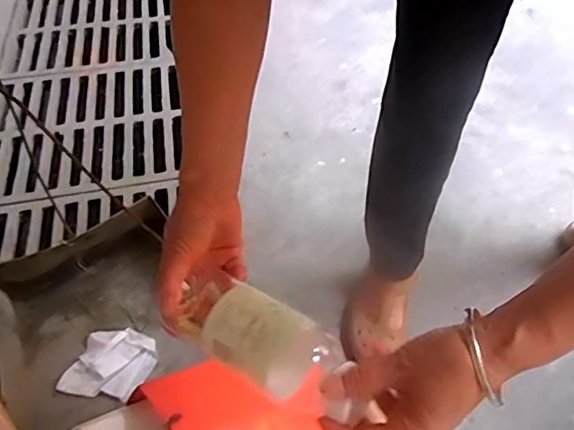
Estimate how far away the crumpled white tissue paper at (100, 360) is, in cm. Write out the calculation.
Endpoints: (62, 374), (150, 374)
Physical size ≈ 13.6 cm
Size in pixels = 150 - 62 = 88 px
Focal length ≈ 510 px
Depth = focal length · physical size / size in pixels = 510 · 13.6 / 88 = 78.8 cm
